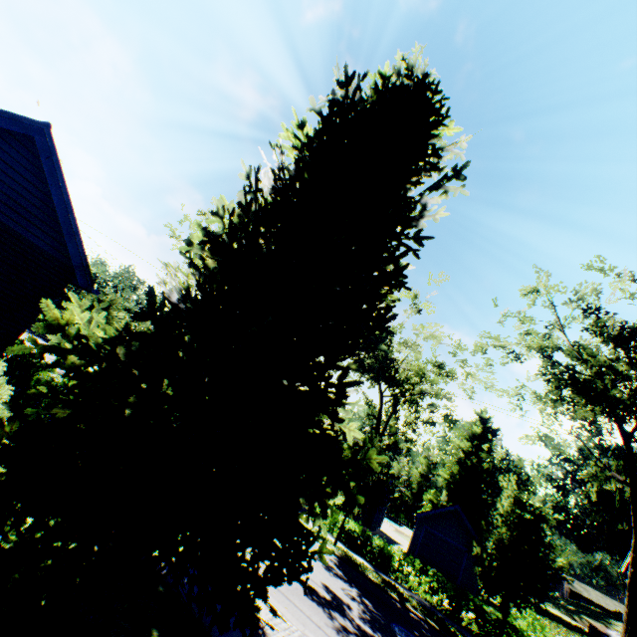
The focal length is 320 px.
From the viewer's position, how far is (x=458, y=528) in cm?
2575

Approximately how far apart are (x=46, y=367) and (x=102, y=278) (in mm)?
46357

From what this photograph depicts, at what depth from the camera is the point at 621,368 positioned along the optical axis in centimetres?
1792

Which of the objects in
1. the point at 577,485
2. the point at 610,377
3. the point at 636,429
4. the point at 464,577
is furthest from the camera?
the point at 577,485

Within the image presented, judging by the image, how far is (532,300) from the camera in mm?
20891

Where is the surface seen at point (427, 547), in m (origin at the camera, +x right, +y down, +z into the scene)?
(8.85, 18.63, 25.86)

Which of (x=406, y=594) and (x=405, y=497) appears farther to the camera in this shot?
(x=405, y=497)

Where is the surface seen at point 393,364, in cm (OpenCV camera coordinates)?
(521, 321, 2208)

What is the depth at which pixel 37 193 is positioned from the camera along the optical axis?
24.8 ft

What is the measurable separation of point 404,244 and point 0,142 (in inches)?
357

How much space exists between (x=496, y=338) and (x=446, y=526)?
626 inches

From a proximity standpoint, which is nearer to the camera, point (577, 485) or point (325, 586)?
point (325, 586)

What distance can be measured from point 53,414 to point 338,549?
15.1 metres

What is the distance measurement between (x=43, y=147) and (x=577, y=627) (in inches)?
2390

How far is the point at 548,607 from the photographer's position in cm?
4409

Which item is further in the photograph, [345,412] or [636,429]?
[636,429]

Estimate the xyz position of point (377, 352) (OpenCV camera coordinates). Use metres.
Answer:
(4.10, 2.38, 22.05)

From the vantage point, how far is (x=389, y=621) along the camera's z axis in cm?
1186

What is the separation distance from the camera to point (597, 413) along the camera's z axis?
76.8 ft

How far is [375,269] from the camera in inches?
273

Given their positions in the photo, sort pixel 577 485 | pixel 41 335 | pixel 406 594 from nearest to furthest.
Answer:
pixel 406 594 < pixel 41 335 < pixel 577 485

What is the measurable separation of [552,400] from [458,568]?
582 inches

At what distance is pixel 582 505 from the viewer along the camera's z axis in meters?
61.6
